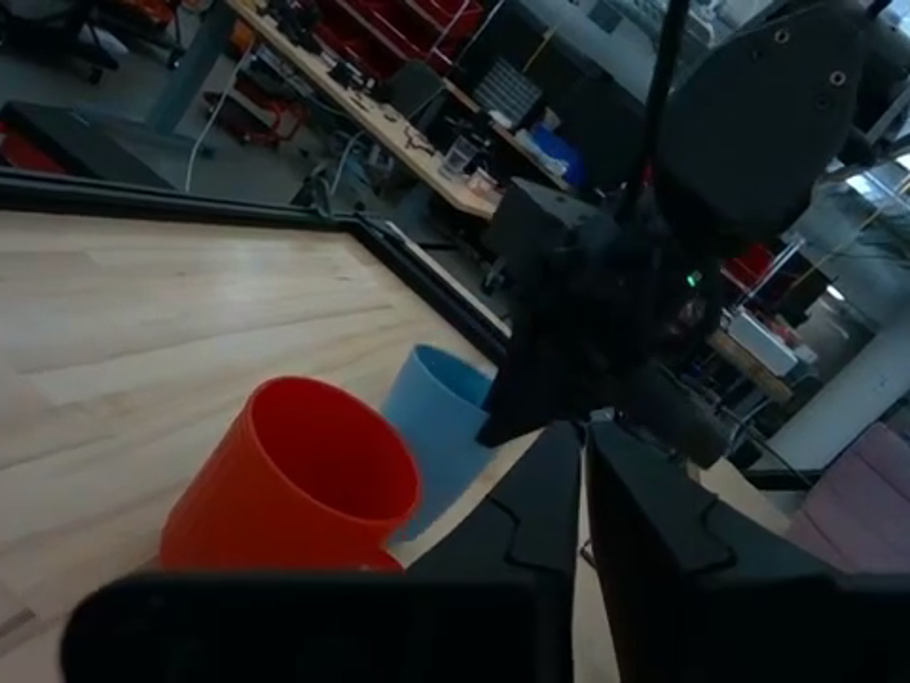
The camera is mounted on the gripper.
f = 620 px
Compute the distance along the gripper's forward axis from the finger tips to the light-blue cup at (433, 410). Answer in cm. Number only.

20.3

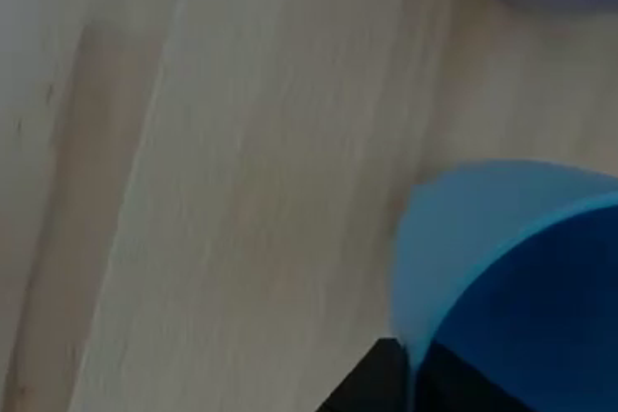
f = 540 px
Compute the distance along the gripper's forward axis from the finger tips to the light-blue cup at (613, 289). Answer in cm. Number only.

3.8

